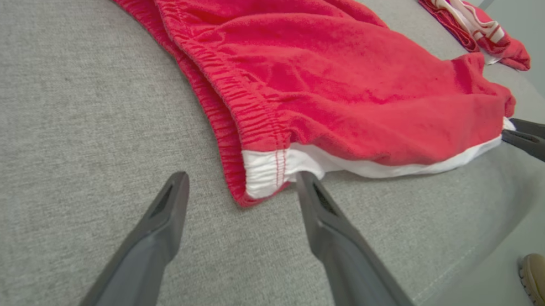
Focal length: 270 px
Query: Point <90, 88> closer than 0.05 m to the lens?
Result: Nope.
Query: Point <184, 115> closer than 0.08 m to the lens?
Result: Nope.
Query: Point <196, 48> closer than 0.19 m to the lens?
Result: Yep.
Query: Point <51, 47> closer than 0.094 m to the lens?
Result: Nope.
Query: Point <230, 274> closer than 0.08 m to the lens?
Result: Nope.
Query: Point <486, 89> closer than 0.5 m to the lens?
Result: Yep.
